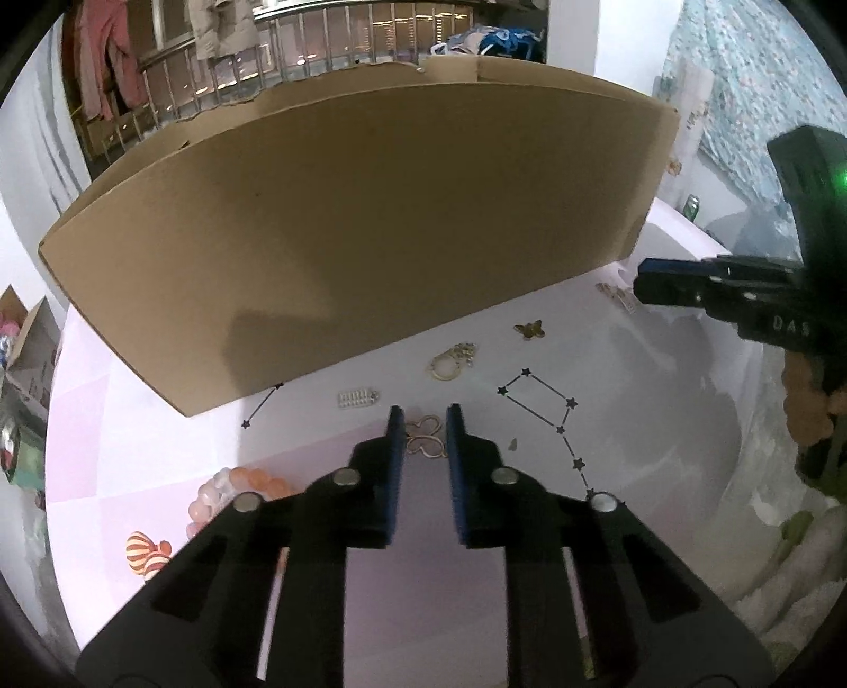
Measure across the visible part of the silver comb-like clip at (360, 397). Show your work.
Real span ≈ 1.9 cm
Opposite edges: (336, 400), (379, 396)
Apparent span = √((379 - 336)² + (400 - 396)²) = 43 px
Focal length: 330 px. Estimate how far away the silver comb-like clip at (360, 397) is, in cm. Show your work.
Distance from the camera = focal length × real span / apparent span = 330 × 1.9 / 43 = 14.6 cm
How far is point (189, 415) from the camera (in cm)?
13.0
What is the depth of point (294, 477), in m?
0.117
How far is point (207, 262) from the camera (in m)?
0.084
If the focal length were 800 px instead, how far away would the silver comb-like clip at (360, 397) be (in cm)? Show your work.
Distance from the camera = focal length × real span / apparent span = 800 × 1.9 / 43 = 35.3 cm
